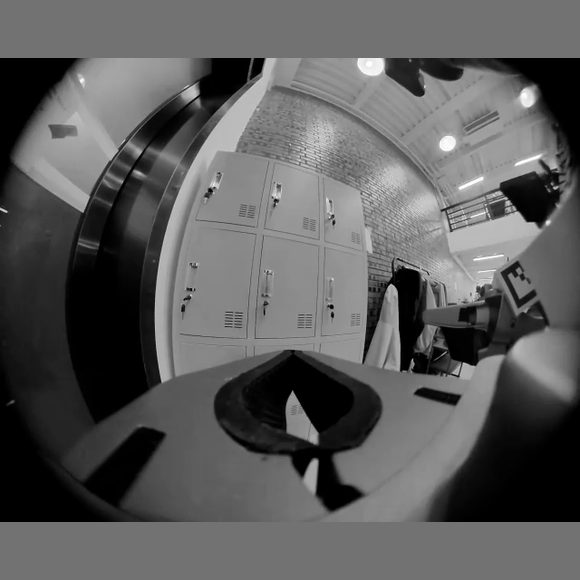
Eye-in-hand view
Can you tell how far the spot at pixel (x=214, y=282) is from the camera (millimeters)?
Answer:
468mm
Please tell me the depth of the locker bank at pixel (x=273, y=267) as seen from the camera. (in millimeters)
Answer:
544mm
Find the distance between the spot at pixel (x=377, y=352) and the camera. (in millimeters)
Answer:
929mm
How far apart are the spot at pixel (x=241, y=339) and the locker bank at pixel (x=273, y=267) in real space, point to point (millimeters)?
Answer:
307mm
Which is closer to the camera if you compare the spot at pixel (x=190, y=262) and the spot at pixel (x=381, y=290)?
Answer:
the spot at pixel (x=190, y=262)
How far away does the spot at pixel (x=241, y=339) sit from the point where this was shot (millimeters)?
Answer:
485mm
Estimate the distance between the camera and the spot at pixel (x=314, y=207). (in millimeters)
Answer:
632mm
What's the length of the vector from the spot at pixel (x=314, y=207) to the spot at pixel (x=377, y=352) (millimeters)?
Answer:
1131mm
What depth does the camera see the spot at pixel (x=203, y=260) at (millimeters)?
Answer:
458mm
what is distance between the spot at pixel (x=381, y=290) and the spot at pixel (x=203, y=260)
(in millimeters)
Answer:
1596mm
